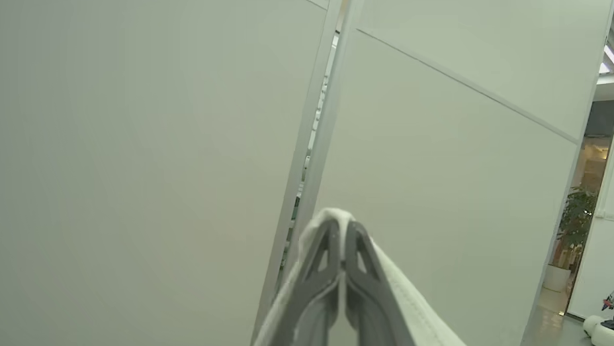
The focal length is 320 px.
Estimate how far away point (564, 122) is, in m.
1.119
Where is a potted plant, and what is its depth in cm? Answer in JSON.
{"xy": [576, 220], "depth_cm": 426.8}
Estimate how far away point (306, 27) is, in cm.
68.8
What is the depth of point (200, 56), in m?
0.608
